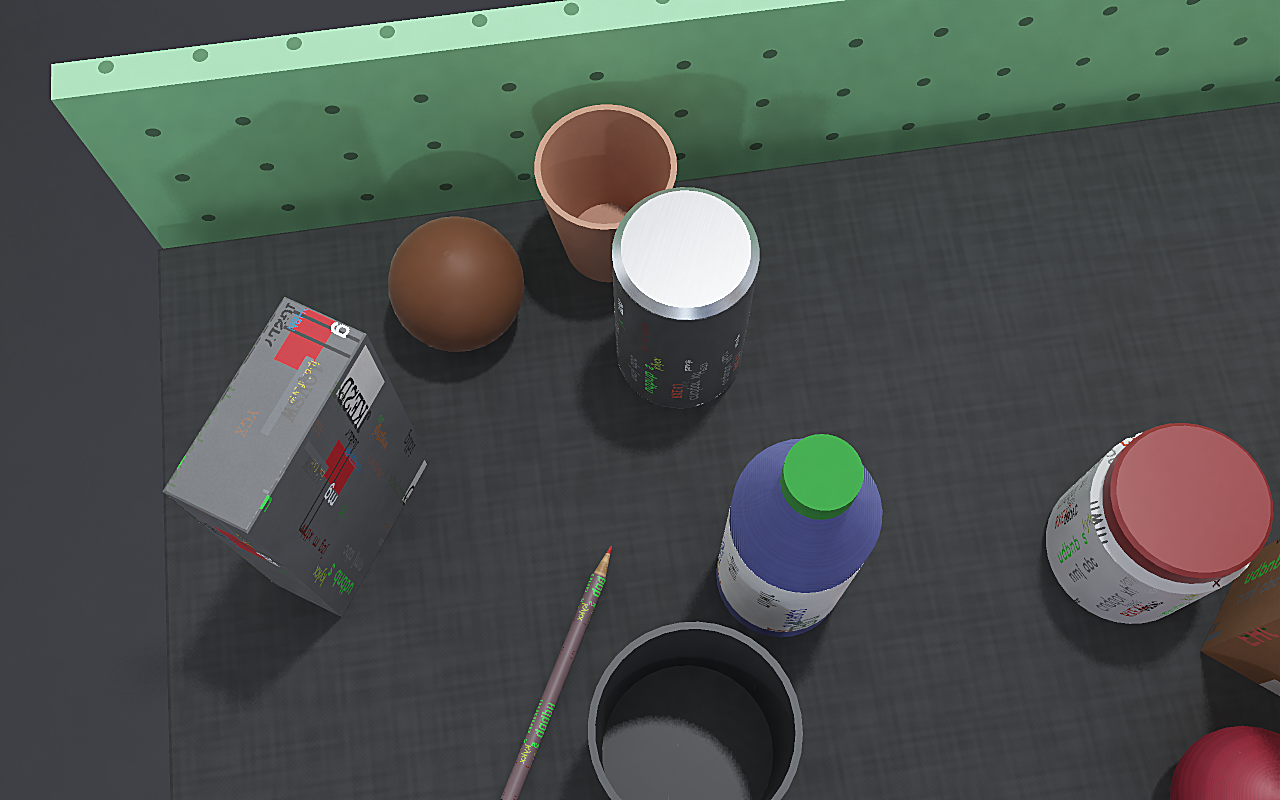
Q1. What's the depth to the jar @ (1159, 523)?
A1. 56.7 centimeters

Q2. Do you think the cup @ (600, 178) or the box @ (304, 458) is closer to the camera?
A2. the box

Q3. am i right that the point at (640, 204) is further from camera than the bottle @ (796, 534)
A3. yes

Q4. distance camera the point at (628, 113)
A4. 65.5 centimeters

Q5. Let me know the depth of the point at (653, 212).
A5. 59.0 centimeters

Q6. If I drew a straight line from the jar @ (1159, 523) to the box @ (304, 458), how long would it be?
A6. 36.1 centimeters

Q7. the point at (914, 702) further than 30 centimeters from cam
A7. yes

